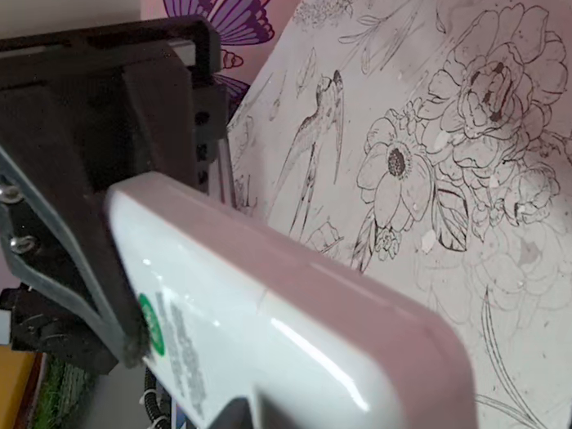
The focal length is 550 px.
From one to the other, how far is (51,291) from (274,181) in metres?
0.332

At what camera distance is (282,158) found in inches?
20.56

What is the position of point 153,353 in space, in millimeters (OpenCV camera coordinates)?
(-31, 32, 161)

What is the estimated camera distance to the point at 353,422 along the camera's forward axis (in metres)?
0.078

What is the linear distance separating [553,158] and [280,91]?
14.65 inches

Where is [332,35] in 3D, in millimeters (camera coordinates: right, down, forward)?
(43, -156, 502)

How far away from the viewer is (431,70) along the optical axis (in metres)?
0.345

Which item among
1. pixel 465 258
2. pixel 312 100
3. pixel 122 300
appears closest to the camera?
pixel 122 300

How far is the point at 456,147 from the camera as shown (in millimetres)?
304

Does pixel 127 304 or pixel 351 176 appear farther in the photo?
pixel 351 176

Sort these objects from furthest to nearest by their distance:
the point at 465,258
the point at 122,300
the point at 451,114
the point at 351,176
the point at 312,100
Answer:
the point at 312,100
the point at 351,176
the point at 451,114
the point at 465,258
the point at 122,300

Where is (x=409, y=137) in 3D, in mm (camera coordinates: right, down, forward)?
(80, -46, 347)

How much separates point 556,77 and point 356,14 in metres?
0.257

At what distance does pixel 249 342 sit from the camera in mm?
102

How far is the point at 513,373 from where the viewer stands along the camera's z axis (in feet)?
0.764

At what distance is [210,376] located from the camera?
0.126m

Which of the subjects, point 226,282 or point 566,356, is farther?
point 566,356

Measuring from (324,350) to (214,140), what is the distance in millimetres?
170

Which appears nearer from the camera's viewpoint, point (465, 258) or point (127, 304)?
point (127, 304)

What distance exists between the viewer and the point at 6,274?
42.4cm

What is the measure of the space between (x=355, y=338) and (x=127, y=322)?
0.305 feet

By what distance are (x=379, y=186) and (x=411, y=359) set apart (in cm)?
29.3

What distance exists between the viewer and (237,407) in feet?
0.325
